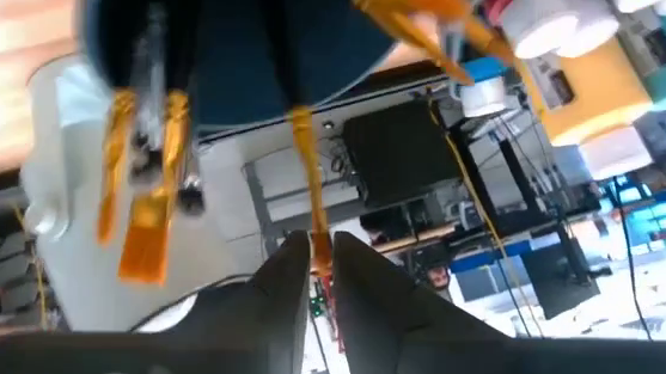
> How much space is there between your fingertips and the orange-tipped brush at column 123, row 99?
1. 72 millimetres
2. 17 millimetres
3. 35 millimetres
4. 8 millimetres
1. 72 millimetres
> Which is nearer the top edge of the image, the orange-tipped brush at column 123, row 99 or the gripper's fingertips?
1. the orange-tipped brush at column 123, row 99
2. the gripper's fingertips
1. the orange-tipped brush at column 123, row 99
